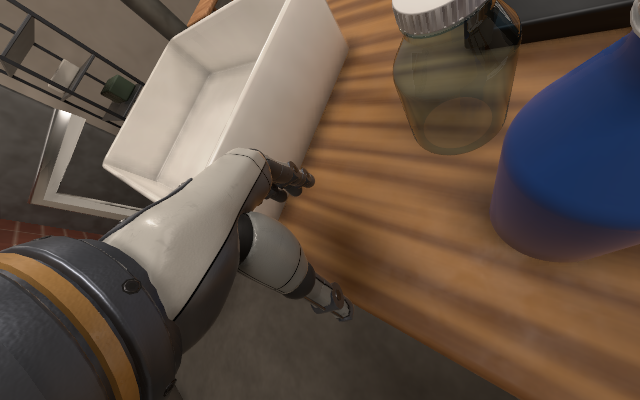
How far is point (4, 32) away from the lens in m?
2.685

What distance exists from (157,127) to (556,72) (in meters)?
0.864

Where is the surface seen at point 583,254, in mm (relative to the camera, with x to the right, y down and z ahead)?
(177, 37, 152)

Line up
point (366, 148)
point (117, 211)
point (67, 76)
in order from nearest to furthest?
point (366, 148) → point (117, 211) → point (67, 76)

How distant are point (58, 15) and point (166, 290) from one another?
200.03 inches

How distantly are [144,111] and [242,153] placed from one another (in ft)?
2.397

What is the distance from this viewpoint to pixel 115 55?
3431 millimetres

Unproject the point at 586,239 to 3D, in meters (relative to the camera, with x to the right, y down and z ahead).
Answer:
(0.144, 0.021, 0.122)

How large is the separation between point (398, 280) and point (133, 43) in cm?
515.9

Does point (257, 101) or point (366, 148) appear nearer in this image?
point (257, 101)

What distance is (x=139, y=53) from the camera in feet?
11.920

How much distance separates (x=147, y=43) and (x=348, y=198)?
5.091 m

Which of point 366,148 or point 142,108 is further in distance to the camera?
point 142,108

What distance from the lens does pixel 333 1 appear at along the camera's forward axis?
53.4 centimetres

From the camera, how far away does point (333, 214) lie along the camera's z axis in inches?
13.28

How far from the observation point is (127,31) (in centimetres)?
347.6

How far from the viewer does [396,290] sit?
258 millimetres

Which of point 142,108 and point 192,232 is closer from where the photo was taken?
point 192,232

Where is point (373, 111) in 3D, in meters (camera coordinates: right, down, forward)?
(0.086, -0.142, 0.361)

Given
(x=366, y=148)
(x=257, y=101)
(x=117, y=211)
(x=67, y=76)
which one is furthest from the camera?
(x=67, y=76)

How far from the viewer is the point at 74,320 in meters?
0.045

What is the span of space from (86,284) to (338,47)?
475 millimetres

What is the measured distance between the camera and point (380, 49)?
398mm
